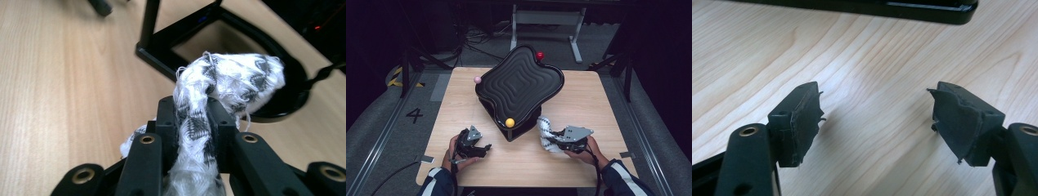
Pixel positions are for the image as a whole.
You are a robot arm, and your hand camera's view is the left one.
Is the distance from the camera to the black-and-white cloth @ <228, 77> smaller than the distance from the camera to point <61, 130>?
Yes
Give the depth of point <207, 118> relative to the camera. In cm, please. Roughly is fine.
8 cm
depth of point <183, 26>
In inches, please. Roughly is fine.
12 in
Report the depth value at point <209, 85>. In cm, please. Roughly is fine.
10 cm
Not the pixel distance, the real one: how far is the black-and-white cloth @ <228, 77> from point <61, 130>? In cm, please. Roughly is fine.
14 cm
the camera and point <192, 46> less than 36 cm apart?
Yes
